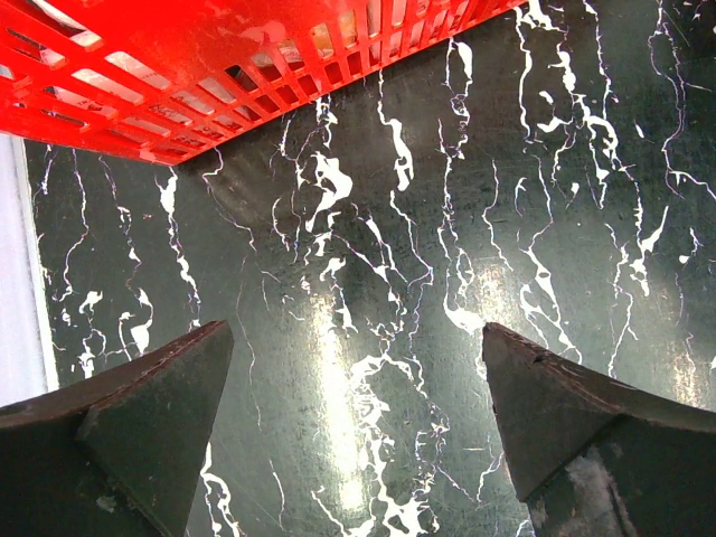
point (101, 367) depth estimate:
33.6 centimeters
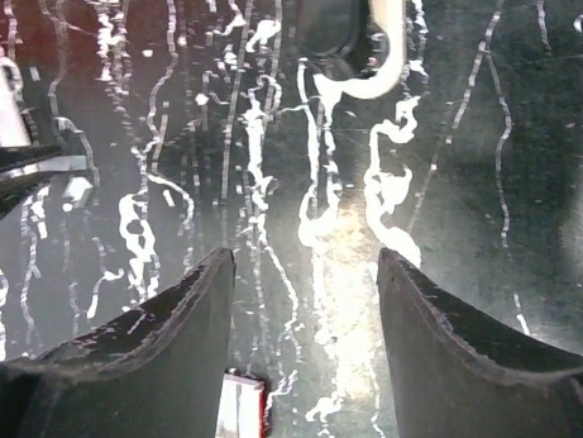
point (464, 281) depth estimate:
23.6 centimeters
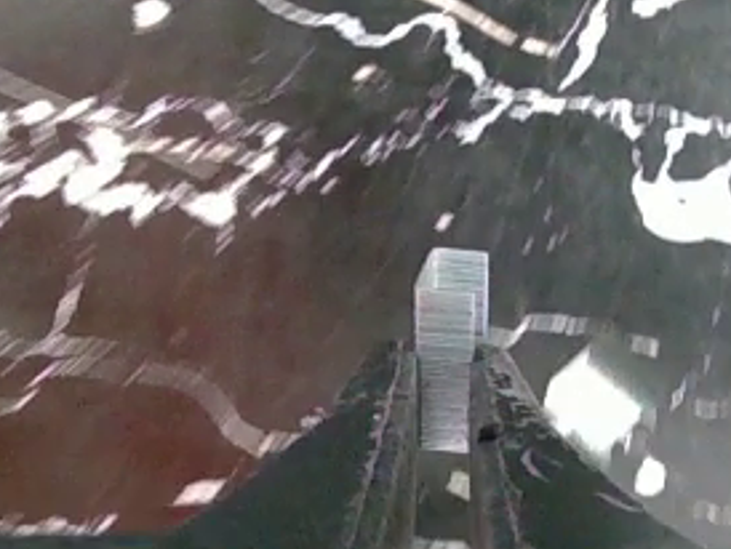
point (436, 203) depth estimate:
18.6 centimeters
